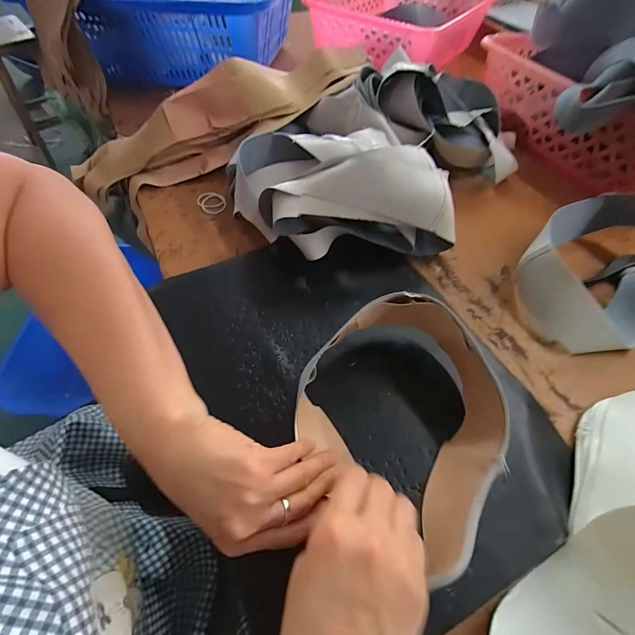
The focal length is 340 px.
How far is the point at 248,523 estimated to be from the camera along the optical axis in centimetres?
22.2

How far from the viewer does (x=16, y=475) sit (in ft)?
0.62

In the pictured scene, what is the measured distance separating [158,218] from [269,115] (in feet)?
0.81

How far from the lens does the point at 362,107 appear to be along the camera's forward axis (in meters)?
0.46

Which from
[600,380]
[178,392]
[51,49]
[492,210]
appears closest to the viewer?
[178,392]

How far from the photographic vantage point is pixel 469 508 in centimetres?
25.8

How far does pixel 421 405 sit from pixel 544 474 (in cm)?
11.8

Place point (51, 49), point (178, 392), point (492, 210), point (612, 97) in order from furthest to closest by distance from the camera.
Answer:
point (51, 49) > point (492, 210) > point (612, 97) > point (178, 392)

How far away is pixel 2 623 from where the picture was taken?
5.68 inches

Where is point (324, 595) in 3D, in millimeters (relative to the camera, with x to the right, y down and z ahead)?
(4, 145, 176)

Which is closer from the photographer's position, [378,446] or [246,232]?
[378,446]

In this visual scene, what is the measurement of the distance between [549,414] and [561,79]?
0.49 m

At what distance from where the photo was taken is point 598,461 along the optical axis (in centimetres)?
30.9

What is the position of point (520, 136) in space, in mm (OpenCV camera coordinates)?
(361, -322, 602)

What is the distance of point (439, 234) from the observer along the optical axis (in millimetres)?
402

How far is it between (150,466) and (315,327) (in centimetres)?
21.0

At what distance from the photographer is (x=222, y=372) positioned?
0.35m

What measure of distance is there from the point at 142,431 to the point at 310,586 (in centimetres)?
14.7

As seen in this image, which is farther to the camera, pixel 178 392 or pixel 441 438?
pixel 441 438

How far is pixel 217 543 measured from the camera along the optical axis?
0.763 ft

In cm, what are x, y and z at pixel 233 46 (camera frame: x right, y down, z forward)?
(-15.7, -50.7, 63.5)

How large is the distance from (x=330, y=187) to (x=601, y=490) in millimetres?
380

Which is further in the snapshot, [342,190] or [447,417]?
[342,190]
